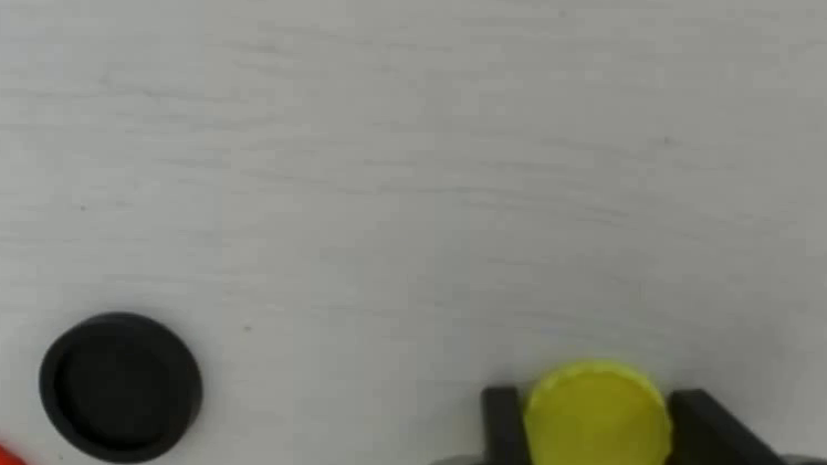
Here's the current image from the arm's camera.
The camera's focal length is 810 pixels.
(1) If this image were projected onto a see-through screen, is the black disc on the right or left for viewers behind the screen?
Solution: right
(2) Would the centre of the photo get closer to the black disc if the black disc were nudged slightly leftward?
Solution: no
